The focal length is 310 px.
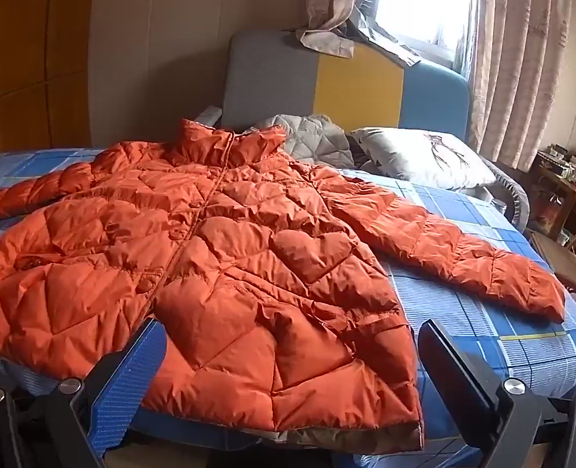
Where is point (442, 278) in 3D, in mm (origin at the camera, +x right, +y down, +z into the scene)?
(220, 63, 395)

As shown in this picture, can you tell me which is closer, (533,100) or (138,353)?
(138,353)

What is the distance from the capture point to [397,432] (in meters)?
0.180

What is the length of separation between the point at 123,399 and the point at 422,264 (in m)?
0.407

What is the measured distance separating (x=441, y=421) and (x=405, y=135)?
0.953 metres

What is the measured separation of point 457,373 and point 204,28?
1.671 metres

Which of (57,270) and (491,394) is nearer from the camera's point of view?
(491,394)

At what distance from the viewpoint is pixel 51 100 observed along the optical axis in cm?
111.7

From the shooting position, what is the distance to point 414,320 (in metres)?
0.330

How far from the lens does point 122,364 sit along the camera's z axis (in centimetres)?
7.9

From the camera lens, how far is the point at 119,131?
1543mm

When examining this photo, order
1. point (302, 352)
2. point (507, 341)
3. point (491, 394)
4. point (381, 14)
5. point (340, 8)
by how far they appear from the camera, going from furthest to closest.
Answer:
point (381, 14) → point (340, 8) → point (507, 341) → point (302, 352) → point (491, 394)

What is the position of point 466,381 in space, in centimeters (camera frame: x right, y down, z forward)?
(5.3, 4.4, 7.3)

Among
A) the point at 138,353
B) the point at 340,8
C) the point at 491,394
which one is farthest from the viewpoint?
the point at 340,8

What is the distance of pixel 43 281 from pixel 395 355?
33.6 centimetres

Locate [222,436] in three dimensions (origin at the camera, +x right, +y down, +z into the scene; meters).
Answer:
(-0.057, 0.172, 0.216)

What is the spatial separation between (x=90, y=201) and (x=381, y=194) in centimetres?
46.4

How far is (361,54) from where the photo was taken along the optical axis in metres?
1.106

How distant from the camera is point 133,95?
1.439 metres

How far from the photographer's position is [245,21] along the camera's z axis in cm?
124.0

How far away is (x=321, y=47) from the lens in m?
1.096

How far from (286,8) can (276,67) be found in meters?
0.423
